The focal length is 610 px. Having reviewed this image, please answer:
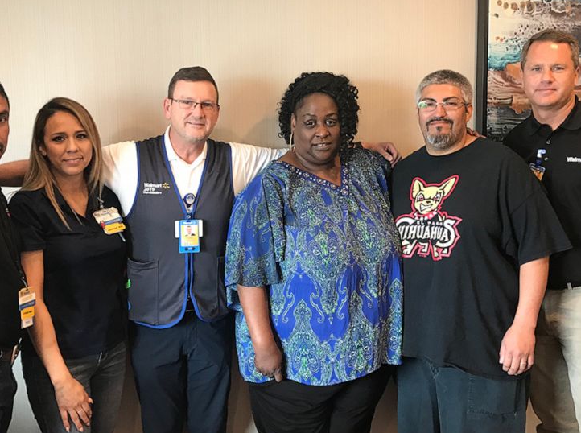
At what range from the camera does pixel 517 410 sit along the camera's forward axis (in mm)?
2009

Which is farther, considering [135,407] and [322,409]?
[135,407]

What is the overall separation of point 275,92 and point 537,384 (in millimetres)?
1558

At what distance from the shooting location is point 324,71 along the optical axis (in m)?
2.48

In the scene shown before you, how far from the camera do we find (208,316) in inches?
84.3

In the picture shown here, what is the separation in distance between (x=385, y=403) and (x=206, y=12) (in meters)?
1.80

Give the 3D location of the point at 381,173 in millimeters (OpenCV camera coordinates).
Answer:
(328, -156, 2205)

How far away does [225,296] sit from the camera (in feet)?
7.09

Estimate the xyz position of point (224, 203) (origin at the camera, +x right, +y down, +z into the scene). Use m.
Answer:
(-0.24, -0.05, 2.16)

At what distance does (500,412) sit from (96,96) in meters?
1.85

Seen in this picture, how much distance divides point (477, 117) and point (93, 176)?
5.17 ft

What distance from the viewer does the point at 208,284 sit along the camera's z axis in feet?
7.00

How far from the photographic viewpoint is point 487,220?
1948mm

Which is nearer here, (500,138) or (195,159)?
(195,159)

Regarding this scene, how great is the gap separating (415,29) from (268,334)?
1.42 metres

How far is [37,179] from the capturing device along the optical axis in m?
1.93

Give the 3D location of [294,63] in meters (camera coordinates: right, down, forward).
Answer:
(0.02, -0.62, 2.47)

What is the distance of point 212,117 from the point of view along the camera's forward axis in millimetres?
2125

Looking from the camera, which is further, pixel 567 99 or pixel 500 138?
pixel 500 138

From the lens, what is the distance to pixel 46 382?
1949mm

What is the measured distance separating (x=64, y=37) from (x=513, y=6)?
1.79 meters
